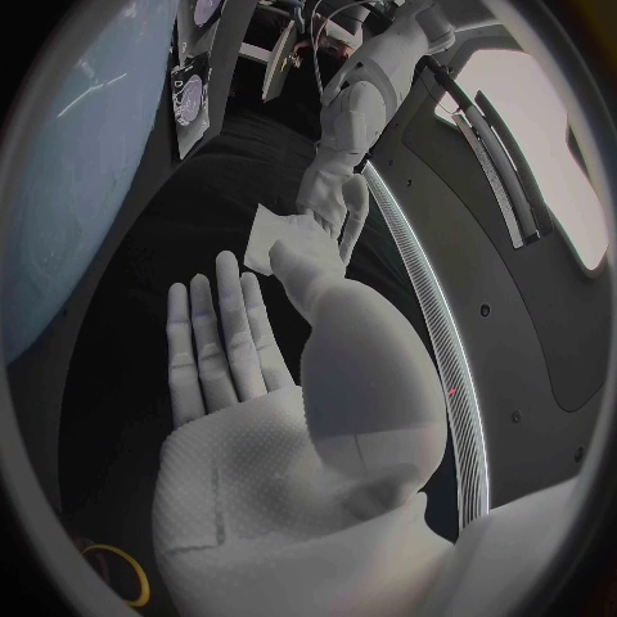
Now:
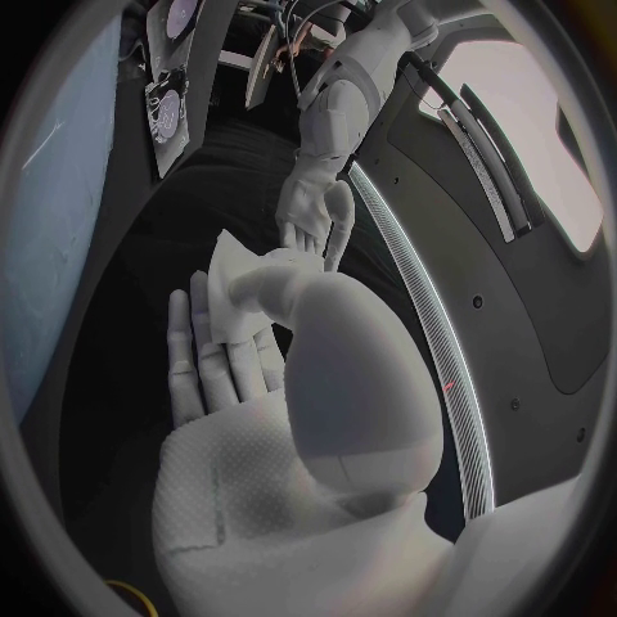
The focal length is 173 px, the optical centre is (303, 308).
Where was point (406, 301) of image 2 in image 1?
[414, 303]
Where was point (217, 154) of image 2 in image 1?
[232, 144]
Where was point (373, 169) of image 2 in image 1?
[386, 169]
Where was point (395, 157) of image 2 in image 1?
[409, 159]
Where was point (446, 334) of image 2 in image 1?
[452, 340]
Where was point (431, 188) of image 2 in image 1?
[443, 192]
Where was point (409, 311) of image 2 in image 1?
[416, 314]
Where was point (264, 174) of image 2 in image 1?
[278, 166]
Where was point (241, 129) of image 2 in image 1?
[256, 121]
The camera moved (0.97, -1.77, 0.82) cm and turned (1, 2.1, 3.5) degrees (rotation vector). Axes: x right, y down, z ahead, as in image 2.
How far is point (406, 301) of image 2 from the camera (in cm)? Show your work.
Same point in image 1: (414, 303)
Lens distortion: too large to triangulate
Estimated depth ≈ 146.7 cm
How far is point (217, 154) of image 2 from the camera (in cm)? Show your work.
Same point in image 1: (232, 144)
Lens distortion: too large to triangulate
Estimated depth ≈ 105.6 cm
